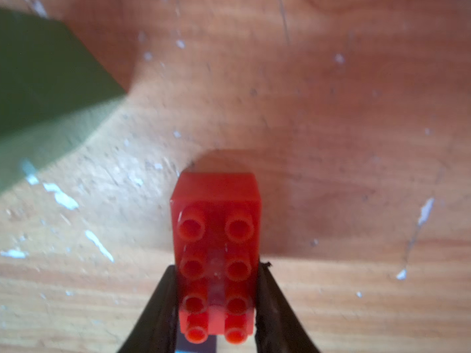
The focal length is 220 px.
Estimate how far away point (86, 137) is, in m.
0.09
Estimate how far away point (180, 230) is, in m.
0.07
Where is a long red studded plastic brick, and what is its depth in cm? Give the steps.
Location: (215, 201)
Edges: (175, 257), (259, 259)
Apparent size = sqrt((259 - 175)^2 + (259 - 257)^2) = 84 px
Actual size ≈ 3.1 cm
Depth = focal length * actual size / apparent size = 220 * 3.1 / 84 = 8.1 cm
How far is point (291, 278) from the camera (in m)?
0.11
